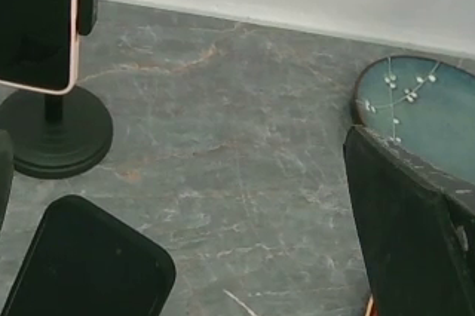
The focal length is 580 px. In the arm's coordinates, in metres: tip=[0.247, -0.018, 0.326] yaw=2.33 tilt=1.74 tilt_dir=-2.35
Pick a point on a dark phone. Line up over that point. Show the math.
Dark phone: pixel (74, 307)
Spot straight below the gripper: below the image
Error right in the image ≈ -0.024 m
Error up in the image ≈ 0.045 m
Image right, in the arm's axes = (cos(yaw), sin(yaw)) = (cos(2.33), sin(2.33)) = (-0.688, 0.725)
Image up, in the arm's axes = (-sin(yaw), cos(yaw)) = (-0.725, -0.688)
Move = error right × image right + error up × image up = -0.024 × (-0.688, 0.725) + 0.045 × (-0.725, -0.688) = (-0.016, -0.048) m
Target = tip + move = (0.247, -0.018) + (-0.016, -0.048) = (0.231, -0.066) m
Distance to move = √((-0.016)² + (-0.048)²) = 0.051 m
Lined up to begin with (within 0.02 m)? 0.051 ≥ 0.02, so no
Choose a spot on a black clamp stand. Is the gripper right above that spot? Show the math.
Black clamp stand: pixel (51, 132)
Spot straight below the gripper: below the image
Error right in the image ≈ -0.071 m
Error up in the image ≈ 0.269 m
Image right, in the arm's axes = (cos(yaw), sin(yaw)) = (cos(2.33), sin(2.33)) = (-0.688, 0.725)
Image up, in the arm's axes = (-sin(yaw), cos(yaw)) = (-0.725, -0.688)
Move = error right × image right + error up × image up = -0.071 × (-0.688, 0.725) + 0.269 × (-0.725, -0.688) = (-0.146, -0.237) m
Target = tip + move = (0.247, -0.018) + (-0.146, -0.237) = (0.101, -0.255) m
Distance to move = √((-0.146)² + (-0.237)²) = 0.278 m
Lined up (within 0.02 m)? 0.278 ≥ 0.02, so no
